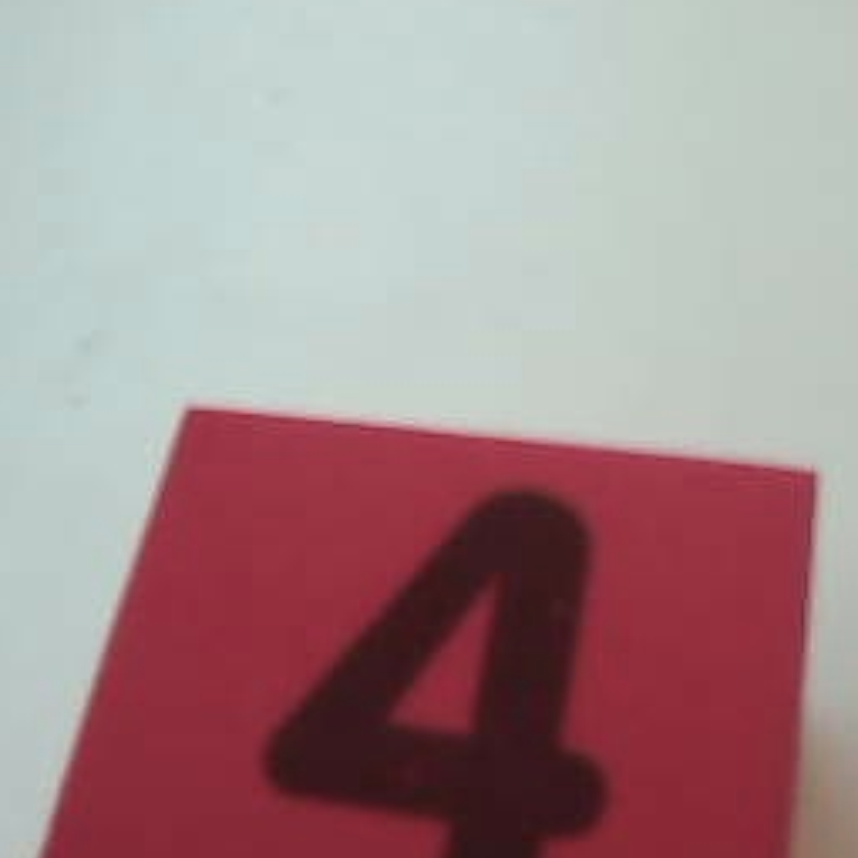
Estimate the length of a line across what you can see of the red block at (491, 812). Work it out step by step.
True size: about 4.6 cm
Opposite edges: (69, 770), (786, 842)
Size in pixels = sqrt((786 - 69)^2 + (842 - 770)^2) = 721 px
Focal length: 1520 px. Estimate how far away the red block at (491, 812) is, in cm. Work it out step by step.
Depth = focal length * true size / size in pixels = 1520 * 4.6 / 721 = 9.7 cm
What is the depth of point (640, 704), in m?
0.098
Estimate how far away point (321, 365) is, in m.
0.180
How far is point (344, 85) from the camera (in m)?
0.203
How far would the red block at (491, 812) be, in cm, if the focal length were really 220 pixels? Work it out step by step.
Depth = focal length * true size / size in pixels = 220 * 4.6 / 721 = 1.4 cm
